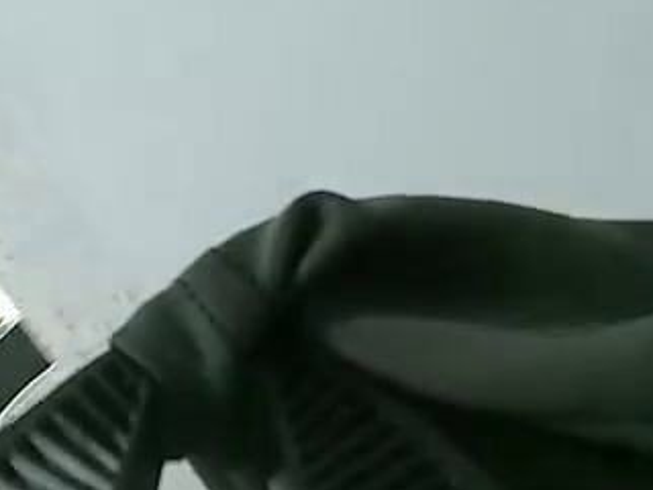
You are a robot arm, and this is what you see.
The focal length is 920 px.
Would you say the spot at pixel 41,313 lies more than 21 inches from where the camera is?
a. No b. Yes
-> b
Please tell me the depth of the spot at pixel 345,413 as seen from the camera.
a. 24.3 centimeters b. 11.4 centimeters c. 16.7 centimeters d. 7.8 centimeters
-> b
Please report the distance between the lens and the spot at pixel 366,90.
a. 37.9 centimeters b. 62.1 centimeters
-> b
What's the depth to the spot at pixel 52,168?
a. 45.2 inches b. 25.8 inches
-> b
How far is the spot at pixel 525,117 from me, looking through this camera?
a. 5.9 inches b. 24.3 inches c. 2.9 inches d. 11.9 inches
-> b
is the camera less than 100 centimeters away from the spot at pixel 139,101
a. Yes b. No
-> a
